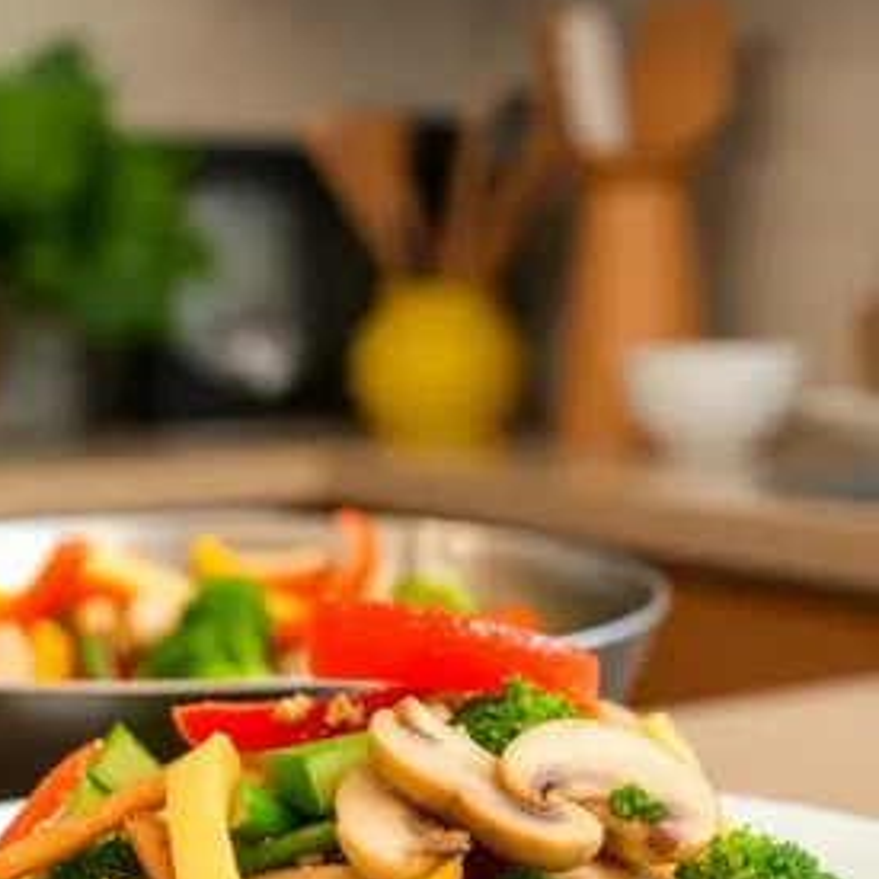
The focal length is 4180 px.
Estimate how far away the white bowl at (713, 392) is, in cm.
277.7
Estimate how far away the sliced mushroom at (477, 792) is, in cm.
80.2
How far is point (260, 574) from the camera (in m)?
1.21
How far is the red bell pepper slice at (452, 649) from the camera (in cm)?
87.1
